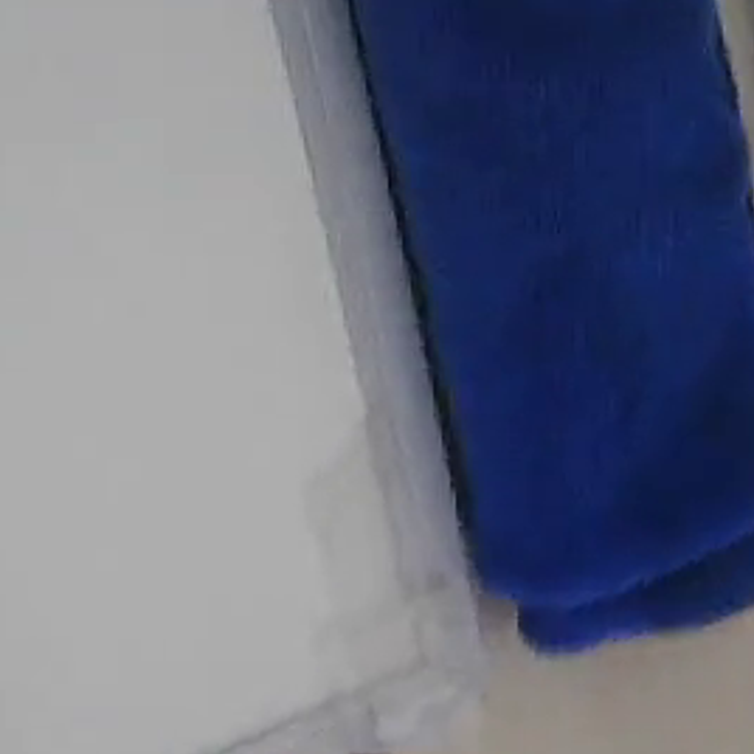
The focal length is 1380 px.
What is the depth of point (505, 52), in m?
0.236
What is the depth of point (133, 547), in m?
0.241
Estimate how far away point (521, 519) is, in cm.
25.5
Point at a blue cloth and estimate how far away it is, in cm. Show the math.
Pixel: (533, 7)
Endpoints: (414, 271), (749, 196)
Apparent size = sqrt((749 - 414)^2 + (271 - 196)^2) = 343 px
Physical size: about 6.4 cm
Depth = focal length * physical size / apparent size = 1380 * 6.4 / 343 = 25.7 cm
